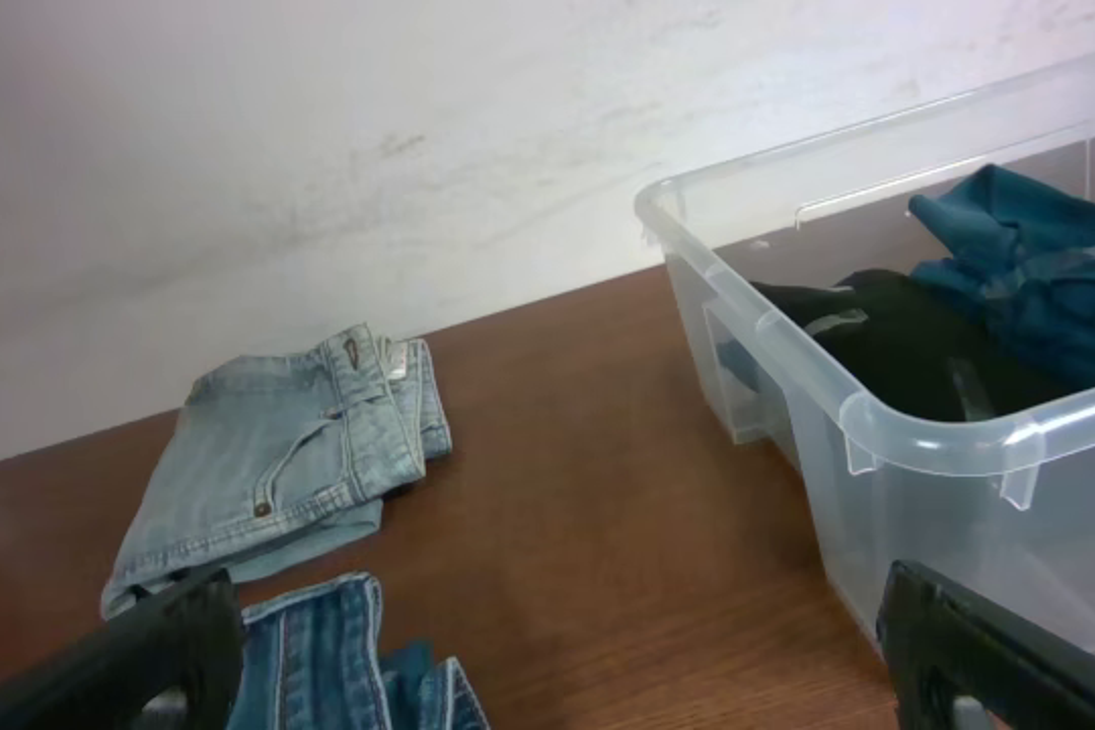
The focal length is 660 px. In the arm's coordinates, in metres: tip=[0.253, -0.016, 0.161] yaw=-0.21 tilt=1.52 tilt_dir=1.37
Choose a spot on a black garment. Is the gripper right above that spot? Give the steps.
Black garment: pixel (921, 355)
Going straight down, the gripper lands: below the image
Error right in the image ≈ 0.141 m
Error up in the image ≈ 0.193 m
Image right, in the arm's axes = (cos(yaw), sin(yaw)) = (cos(-0.21), sin(-0.21)) = (0.978, -0.208)
Image up, in the arm's axes = (-sin(yaw), cos(yaw)) = (0.208, 0.978)
Move = error right × image right + error up × image up = 0.141 × (0.978, -0.208) + 0.193 × (0.208, 0.978) = (0.178, 0.159) m
New position = tip + move = (0.253, -0.016) + (0.178, 0.159) = (0.431, 0.143) m
Distance to move = √(0.178² + 0.159²) = 0.239 m
Lined up (within 0.02 m)? 0.239 ≥ 0.02, so no
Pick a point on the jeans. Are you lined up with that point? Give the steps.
Jeans: pixel (313, 428)
Going straight down, the gripper lands: below the image
Error right in the image ≈ -0.221 m
Error up in the image ≈ 0.322 m
Image right, in the arm's axes = (cos(yaw), sin(yaw)) = (cos(-0.21), sin(-0.21)) = (0.978, -0.208)
Image up, in the arm's axes = (-sin(yaw), cos(yaw)) = (0.208, 0.978)
Move = error right × image right + error up × image up = -0.221 × (0.978, -0.208) + 0.322 × (0.208, 0.978) = (-0.149, 0.361) m
New position = tip + move = (0.253, -0.016) + (-0.149, 0.361) = (0.104, 0.345) m
Distance to move = √((-0.149)² + 0.361²) = 0.391 m
Lined up (within 0.02 m)? 0.391 ≥ 0.02, so no
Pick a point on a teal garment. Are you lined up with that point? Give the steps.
Teal garment: pixel (1083, 293)
Going straight down, the gripper lands: below the image
Error right in the image ≈ 0.217 m
Error up in the image ≈ 0.204 m
Image right, in the arm's axes = (cos(yaw), sin(yaw)) = (cos(-0.21), sin(-0.21)) = (0.978, -0.208)
Image up, in the arm's axes = (-sin(yaw), cos(yaw)) = (0.208, 0.978)
Move = error right × image right + error up × image up = 0.217 × (0.978, -0.208) + 0.204 × (0.208, 0.978) = (0.255, 0.154) m
New position = tip + move = (0.253, -0.016) + (0.255, 0.154) = (0.508, 0.138) m
Distance to move = √(0.255² + 0.154²) = 0.298 m
Lined up (within 0.02 m)? 0.298 ≥ 0.02, so no
